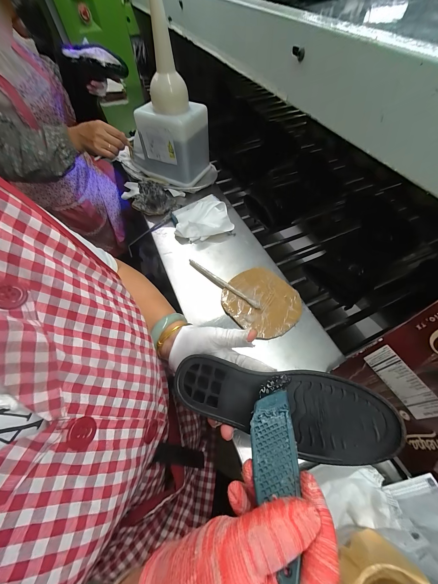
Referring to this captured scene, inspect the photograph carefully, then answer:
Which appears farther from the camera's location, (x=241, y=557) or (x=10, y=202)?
(x=10, y=202)

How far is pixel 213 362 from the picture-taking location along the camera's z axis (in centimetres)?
24.3

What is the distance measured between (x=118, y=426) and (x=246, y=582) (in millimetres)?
152

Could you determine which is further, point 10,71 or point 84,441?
point 10,71

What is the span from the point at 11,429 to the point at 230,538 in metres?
0.173

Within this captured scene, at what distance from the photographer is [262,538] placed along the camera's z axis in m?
0.121

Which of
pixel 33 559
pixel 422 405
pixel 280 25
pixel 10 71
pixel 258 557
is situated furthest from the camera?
pixel 10 71

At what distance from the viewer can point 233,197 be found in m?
0.689

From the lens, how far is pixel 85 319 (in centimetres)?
20.8

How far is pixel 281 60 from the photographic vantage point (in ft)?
1.594

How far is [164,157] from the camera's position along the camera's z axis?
0.582 meters

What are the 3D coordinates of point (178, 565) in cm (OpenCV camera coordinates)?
(-2.5, 16.8, 13.1)

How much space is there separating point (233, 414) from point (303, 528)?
0.348ft

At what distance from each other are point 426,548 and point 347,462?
18.4 centimetres

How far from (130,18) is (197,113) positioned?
3.033 ft

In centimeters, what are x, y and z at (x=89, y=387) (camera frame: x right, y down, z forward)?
(-12.0, 8.9, 19.7)

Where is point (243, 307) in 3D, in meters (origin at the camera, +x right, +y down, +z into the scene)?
(0.050, 0.032, 0.434)

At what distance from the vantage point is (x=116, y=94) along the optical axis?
1.059 m

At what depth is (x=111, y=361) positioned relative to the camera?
0.703ft

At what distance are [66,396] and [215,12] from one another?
806 millimetres

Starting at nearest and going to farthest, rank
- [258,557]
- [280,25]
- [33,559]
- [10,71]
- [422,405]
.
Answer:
1. [258,557]
2. [33,559]
3. [422,405]
4. [280,25]
5. [10,71]

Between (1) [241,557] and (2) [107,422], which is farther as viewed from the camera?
(2) [107,422]

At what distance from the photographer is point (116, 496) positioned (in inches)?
7.50
